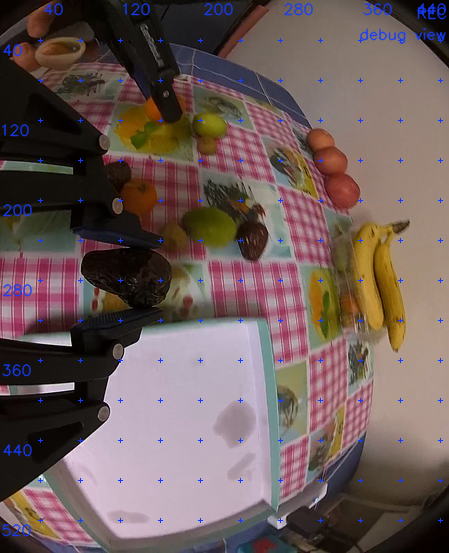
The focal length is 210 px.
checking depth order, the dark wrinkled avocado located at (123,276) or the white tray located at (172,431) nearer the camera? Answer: dark wrinkled avocado
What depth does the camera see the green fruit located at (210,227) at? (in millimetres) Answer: 186
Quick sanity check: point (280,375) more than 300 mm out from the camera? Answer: no
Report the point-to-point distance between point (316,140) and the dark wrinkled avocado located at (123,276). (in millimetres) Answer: 502
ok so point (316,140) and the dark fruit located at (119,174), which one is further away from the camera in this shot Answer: point (316,140)
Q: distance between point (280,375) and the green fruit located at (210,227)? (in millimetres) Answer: 176
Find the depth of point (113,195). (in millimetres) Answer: 72
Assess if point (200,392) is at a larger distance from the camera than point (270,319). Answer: no
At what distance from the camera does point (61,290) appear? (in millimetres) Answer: 145
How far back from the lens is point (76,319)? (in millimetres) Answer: 146
